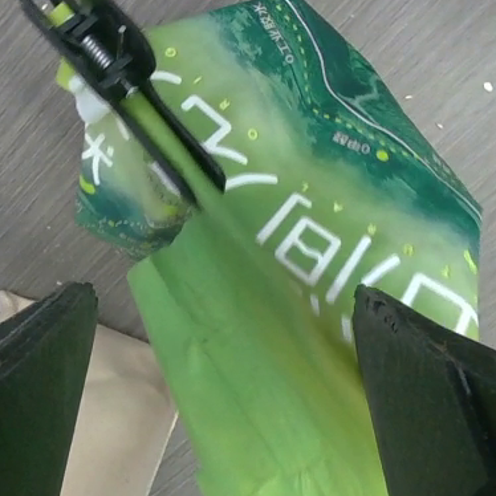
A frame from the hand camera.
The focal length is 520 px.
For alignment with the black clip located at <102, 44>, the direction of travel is left.
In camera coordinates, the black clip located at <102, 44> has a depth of 145 mm.
